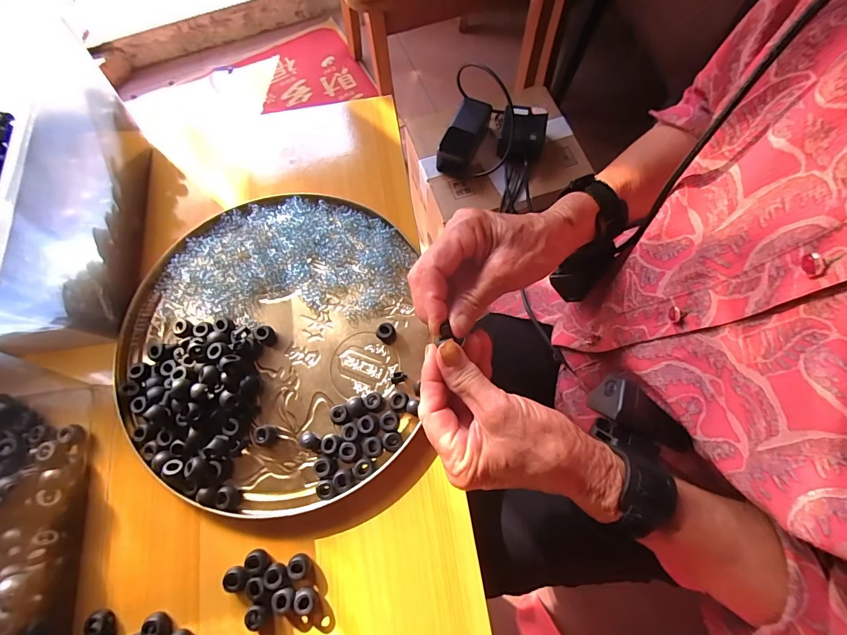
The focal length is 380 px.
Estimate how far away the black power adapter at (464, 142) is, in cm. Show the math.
Opposite edges: (481, 101), (446, 175)
Physical size ≈ 13.9 cm
Size in the image = √((481 − 446)² + (175 − 101)²) = 82 px
Distance from the camera = focal length × physical size / size in the image = 380 × 13.9 / 82 = 64.4 cm
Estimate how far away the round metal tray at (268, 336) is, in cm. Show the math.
Opposite edges: (268, 197), (268, 519)
Physical size ≈ 29.5 cm
Size in the image = 519 − 197 = 322 px
Distance from the camera = focal length × physical size / size in the image = 380 × 29.5 / 322 = 34.8 cm
